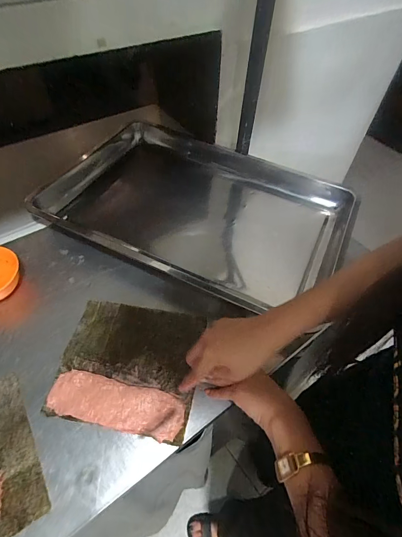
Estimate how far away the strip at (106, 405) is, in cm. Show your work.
Endpoints: (51, 388), (184, 422)
Real span ≈ 19.0 cm
Apparent span = √((184 - 51)² + (422 - 388)²) = 137 px
Focal length ≈ 310 px
Distance = focal length · real span / apparent span = 310 · 19.0 / 137 = 43.0 cm
